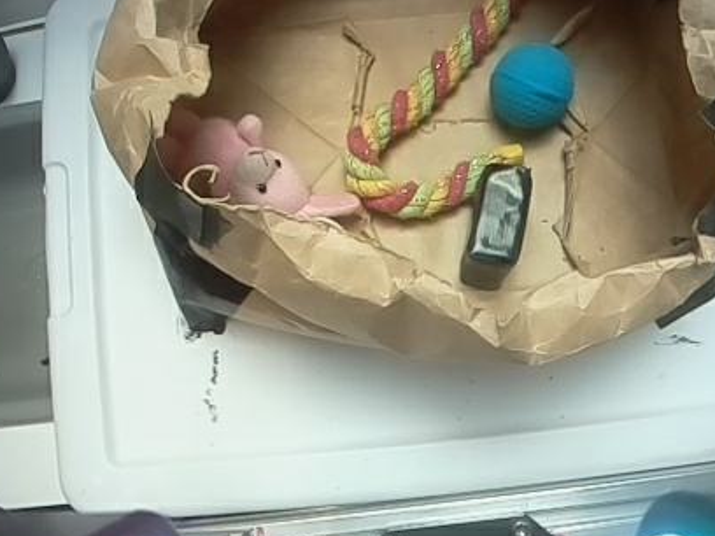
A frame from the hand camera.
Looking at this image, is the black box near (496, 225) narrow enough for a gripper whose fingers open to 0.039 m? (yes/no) Yes
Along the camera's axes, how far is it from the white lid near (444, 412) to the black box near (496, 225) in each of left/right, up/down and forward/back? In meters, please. Right 0.023 m, up 0.088 m, back 0.018 m
